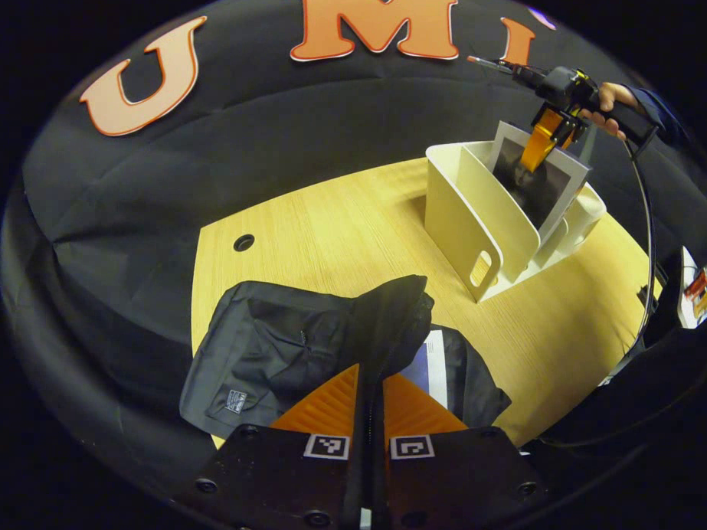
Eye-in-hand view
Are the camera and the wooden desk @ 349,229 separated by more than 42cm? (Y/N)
Y
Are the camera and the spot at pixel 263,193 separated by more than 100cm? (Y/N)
N
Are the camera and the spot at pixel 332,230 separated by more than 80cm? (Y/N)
N
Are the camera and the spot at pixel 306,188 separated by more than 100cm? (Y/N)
N
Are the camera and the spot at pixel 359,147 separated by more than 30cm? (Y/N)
Y
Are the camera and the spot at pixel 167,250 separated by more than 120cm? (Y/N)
N
